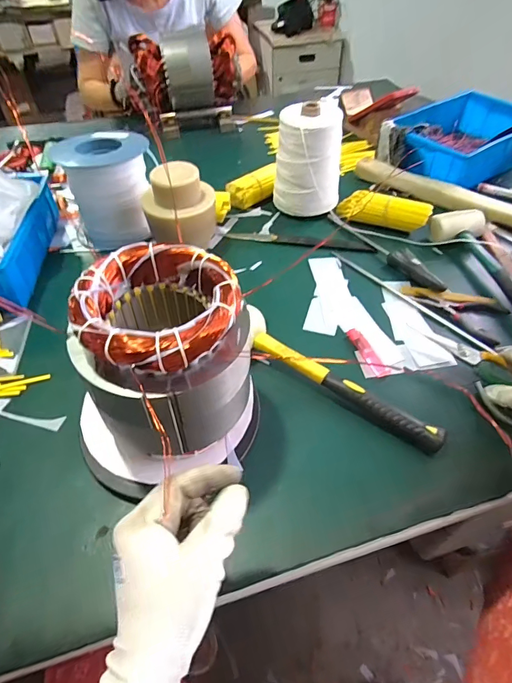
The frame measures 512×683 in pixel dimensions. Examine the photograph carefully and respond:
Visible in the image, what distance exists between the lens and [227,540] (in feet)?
0.860

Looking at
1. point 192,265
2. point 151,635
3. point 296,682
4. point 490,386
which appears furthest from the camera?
point 296,682

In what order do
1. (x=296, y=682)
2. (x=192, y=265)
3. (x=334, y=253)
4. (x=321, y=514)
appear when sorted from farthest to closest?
1. (x=296, y=682)
2. (x=334, y=253)
3. (x=321, y=514)
4. (x=192, y=265)

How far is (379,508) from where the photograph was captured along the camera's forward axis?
408mm

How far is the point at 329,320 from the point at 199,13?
1057 mm

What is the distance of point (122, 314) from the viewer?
381 mm

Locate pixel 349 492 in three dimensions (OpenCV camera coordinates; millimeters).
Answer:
(97, 156, 421)

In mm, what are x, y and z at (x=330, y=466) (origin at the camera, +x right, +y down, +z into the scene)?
(80, 135, 437)

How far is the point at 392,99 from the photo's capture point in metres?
0.871

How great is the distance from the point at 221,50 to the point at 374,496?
3.317 feet

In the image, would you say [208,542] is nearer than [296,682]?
Yes

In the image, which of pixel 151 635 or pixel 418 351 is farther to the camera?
pixel 418 351

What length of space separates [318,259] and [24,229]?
17.49 inches

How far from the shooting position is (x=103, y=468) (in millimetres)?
421

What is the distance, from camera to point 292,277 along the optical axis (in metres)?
0.631

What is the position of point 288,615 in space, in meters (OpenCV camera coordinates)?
(0.080, 0.664, 0.984)

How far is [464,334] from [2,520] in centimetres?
57.4

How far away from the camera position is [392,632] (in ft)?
3.151

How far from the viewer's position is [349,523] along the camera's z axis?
39.9cm

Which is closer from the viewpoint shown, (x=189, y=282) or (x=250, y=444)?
(x=189, y=282)

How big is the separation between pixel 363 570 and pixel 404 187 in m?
0.916

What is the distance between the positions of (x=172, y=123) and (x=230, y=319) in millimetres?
876

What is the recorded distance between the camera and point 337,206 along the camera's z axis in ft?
2.491
